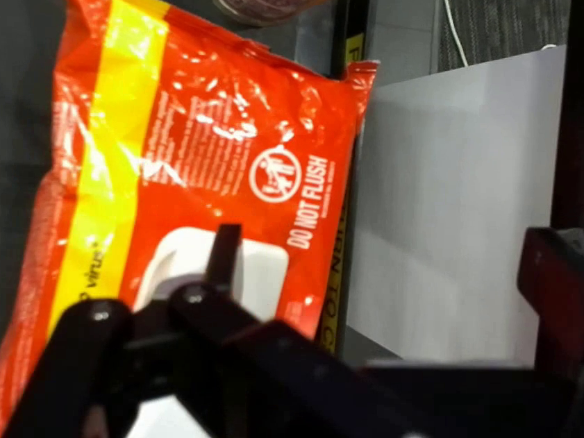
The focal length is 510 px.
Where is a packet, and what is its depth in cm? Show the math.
Location: (204, 131)
Edges: (37, 192), (332, 245)
Span in the image = √((332 - 37)² + (245 - 192)²) = 300 px
Actual span ≈ 12.9 cm
Depth = focal length · actual span / span in the image = 510 · 12.9 / 300 = 21.9 cm
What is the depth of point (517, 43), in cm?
125.5
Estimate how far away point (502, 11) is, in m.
1.231
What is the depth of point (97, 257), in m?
0.192
